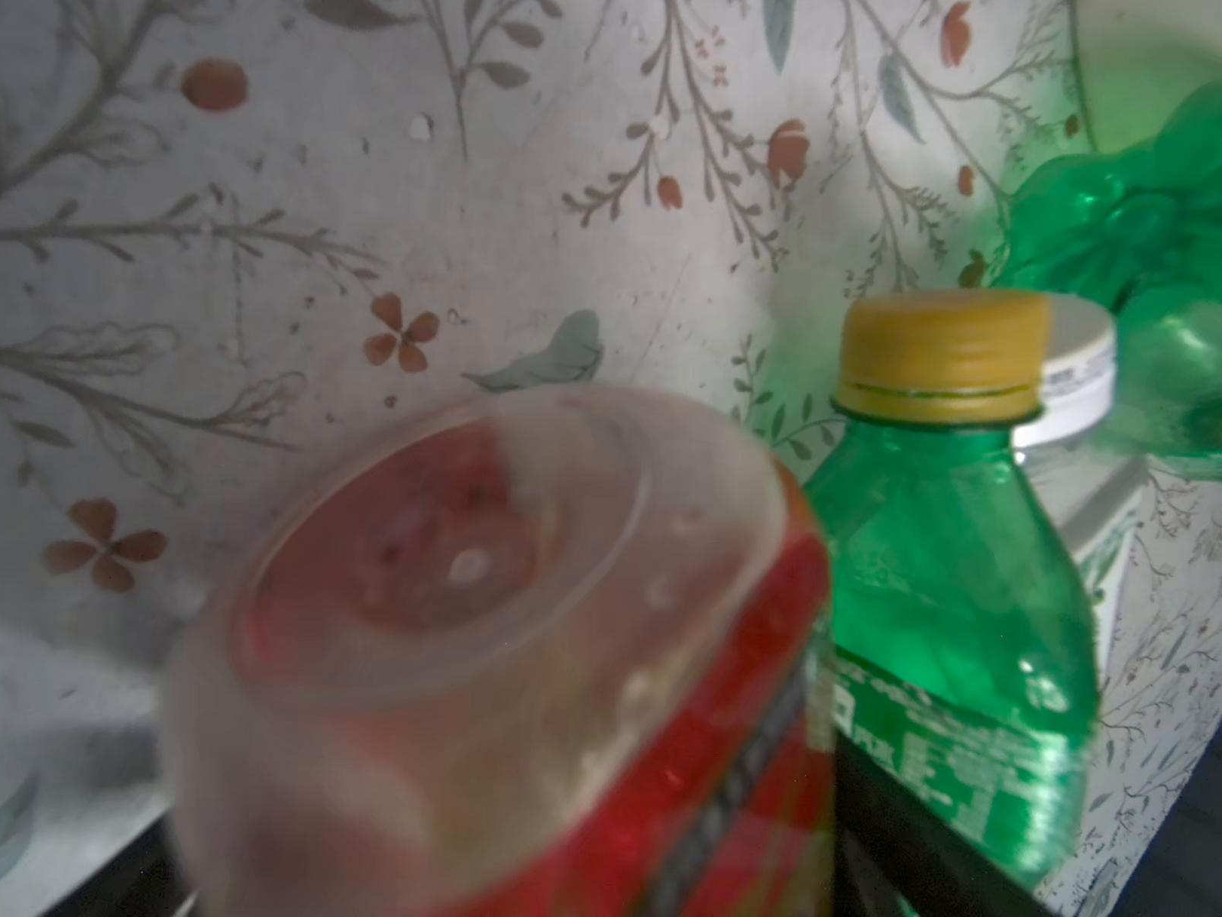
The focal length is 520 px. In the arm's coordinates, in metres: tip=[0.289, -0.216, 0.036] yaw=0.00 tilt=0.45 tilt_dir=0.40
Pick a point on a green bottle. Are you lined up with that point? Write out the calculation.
Green bottle: pixel (952, 605)
Going straight down, the gripper lands at: (494, 672)
Gap right in the picture: about 0.068 m
Gap up in the picture: about 0.026 m
Picture right, in the arm's axes = (cos(yaw), sin(yaw)) = (cos(0.00), sin(0.00)) = (1.000, 0.000)
Picture up, in the arm's axes = (-sin(yaw), cos(yaw)) = (0.000, 1.000)
Move = gap right * picture right + gap up * picture up = 0.068 * (1.000, 0.000) + 0.026 * (0.000, 1.000) = (0.068, 0.026) m
New position = tip + move = (0.289, -0.216) + (0.068, 0.026) = (0.357, -0.190) m
Distance to move = sqrt(0.068^2 + 0.026^2) = 0.073 m
Lined up (within 0.02 m)? 0.073 >= 0.02, so no
